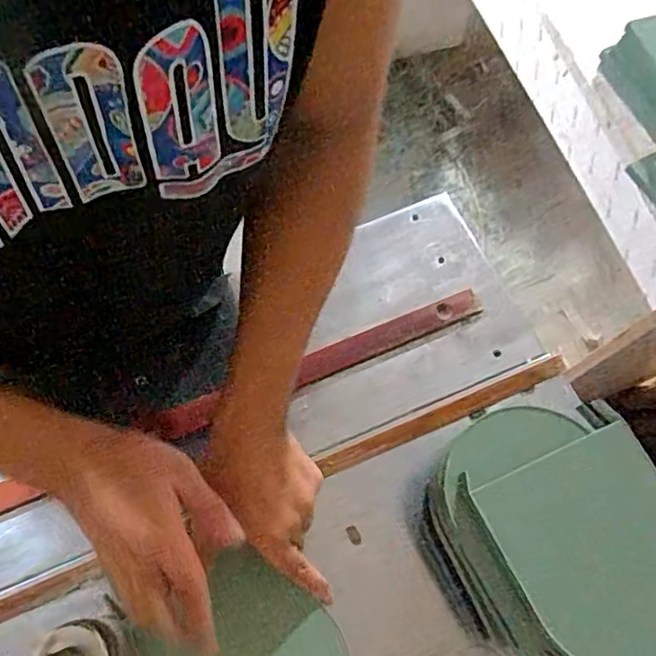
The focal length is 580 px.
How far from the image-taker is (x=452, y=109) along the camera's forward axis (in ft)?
5.94

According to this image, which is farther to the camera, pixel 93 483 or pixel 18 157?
pixel 93 483

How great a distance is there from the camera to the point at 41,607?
48.2 centimetres

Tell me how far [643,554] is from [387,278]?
1.169 ft

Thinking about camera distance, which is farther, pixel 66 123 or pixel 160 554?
pixel 160 554

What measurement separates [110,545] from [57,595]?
148 millimetres

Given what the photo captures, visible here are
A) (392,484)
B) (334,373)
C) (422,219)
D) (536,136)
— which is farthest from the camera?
(536,136)

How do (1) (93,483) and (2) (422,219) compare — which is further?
(2) (422,219)

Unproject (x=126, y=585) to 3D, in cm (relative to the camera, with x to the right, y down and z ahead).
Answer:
(-14.8, 18.9, 39.8)

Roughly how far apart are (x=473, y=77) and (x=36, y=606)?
69.40 inches

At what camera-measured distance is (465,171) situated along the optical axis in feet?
5.94

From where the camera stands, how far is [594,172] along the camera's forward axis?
1.20 m

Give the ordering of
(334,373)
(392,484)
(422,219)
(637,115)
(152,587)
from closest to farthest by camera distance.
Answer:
(152,587) < (392,484) < (334,373) < (422,219) < (637,115)

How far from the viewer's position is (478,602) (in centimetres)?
49.0

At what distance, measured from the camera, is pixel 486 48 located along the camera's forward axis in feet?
5.96

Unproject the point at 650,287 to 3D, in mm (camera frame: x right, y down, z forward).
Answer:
(582, -67, 1135)

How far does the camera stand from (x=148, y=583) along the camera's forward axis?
0.40 metres

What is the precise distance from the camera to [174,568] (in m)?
0.40

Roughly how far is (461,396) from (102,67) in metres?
0.47

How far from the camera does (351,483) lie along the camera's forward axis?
55.8 cm

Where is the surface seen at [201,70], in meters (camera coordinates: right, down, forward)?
(-0.056, -0.111, 0.262)

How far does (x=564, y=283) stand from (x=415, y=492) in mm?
1301

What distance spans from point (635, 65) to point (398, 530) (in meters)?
0.68
